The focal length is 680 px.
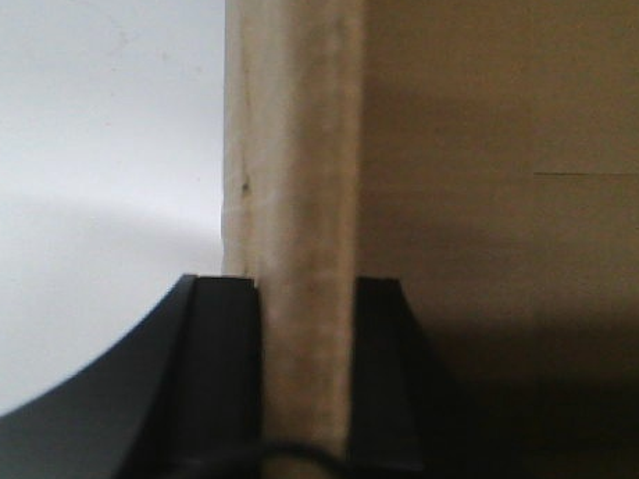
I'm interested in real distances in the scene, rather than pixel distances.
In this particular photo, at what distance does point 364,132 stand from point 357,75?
0.257m

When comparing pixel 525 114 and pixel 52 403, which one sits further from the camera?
pixel 525 114

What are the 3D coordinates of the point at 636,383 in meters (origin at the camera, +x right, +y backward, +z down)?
(0.151, -0.350, 0.068)

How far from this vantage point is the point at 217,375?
3.41 inches

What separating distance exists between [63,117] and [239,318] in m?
0.317

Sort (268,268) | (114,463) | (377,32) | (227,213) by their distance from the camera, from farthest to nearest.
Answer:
(377,32)
(227,213)
(268,268)
(114,463)

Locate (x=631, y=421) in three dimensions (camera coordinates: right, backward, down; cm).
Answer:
(14.9, -35.2, 8.6)

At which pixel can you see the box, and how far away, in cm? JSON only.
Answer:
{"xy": [303, 82], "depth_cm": 6.8}

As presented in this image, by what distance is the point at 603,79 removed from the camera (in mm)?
339

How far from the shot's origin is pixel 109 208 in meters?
0.376

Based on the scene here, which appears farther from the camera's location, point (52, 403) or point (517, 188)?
point (517, 188)

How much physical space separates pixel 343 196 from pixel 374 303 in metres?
0.038

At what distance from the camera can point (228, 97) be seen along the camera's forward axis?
299 millimetres

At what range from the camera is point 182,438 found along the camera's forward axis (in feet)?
0.255

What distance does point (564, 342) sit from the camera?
34.0cm

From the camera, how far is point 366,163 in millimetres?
318

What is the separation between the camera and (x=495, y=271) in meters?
0.331

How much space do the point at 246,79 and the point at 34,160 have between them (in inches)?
9.99
